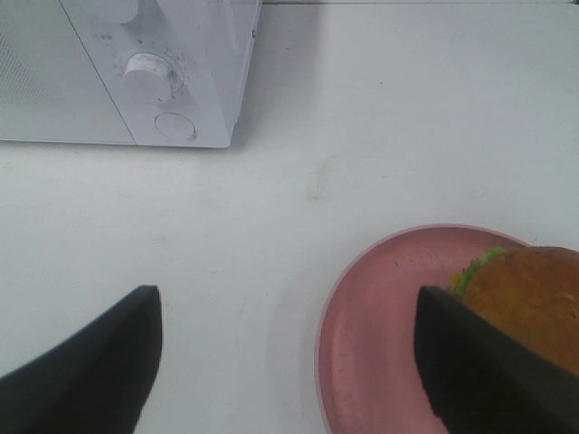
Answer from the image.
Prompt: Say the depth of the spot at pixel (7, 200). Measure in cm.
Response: Approximately 43.0 cm.

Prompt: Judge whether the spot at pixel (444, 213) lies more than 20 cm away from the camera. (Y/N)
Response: Y.

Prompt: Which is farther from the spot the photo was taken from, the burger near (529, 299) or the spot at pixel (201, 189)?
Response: The spot at pixel (201, 189).

